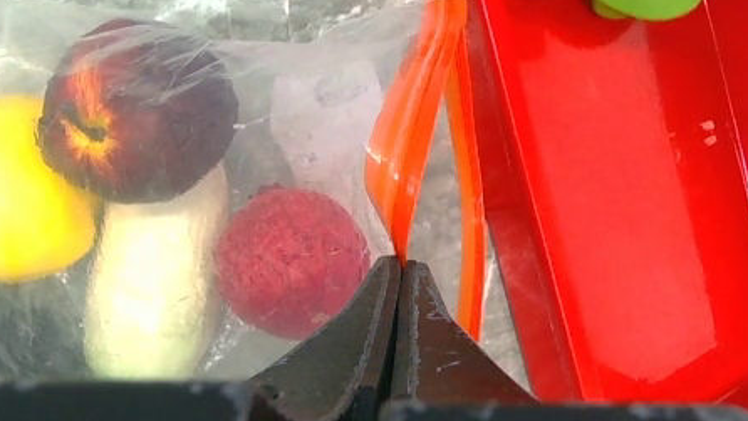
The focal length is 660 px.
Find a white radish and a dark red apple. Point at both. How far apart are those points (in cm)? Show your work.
White radish: at (153, 317), depth ~ 26.8 cm
Dark red apple: at (138, 121), depth ~ 26.2 cm
Difference in the image plane ~ 8.0 cm
Depth difference = 26.8 - 26.2 = 0.6 cm
Distance = sqrt(difference in the image plane**2 + depth difference**2) = sqrt(8.0**2 + 0.6**2) = 8.0 cm
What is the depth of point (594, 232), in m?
0.46
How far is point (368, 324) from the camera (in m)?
0.10
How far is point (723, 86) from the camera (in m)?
0.53
